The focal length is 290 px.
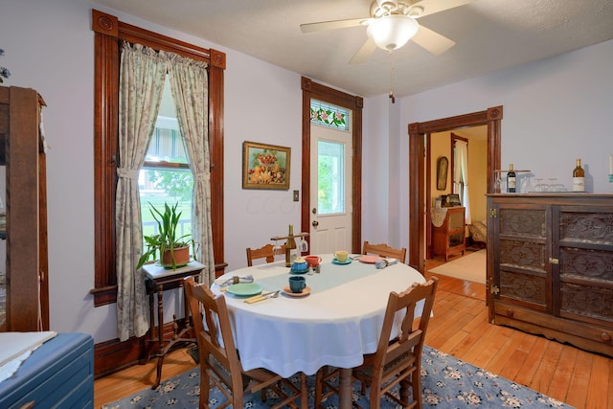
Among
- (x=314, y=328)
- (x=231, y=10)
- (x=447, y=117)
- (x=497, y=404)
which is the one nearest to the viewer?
(x=314, y=328)

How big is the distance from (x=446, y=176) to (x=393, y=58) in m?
3.73

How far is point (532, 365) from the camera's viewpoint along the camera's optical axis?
2236 mm

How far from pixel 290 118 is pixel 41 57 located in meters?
2.11

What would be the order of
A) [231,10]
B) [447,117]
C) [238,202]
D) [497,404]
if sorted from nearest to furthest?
[497,404] → [231,10] → [238,202] → [447,117]

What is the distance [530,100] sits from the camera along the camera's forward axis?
307 centimetres

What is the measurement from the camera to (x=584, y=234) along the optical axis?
2404 millimetres

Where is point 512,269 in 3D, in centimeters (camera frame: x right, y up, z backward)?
(202, -64, -281)

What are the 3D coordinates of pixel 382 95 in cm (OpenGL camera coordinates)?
(108, 155, -407)

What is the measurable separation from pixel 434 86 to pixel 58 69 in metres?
3.87

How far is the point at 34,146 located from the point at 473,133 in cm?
726

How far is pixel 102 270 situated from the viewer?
2158mm

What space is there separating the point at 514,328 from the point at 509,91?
2522 millimetres

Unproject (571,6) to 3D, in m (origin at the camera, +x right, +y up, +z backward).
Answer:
(1.93, 1.44, -2.09)

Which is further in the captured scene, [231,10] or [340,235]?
[340,235]

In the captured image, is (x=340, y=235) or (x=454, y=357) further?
(x=340, y=235)

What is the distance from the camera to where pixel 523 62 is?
3043 millimetres

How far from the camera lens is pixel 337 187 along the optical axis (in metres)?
3.94

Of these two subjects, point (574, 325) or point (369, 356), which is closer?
point (369, 356)

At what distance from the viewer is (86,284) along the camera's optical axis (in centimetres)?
210

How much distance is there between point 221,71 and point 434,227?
4.70 meters

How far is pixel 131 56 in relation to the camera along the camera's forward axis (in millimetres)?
2232

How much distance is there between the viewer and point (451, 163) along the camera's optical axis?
20.1ft
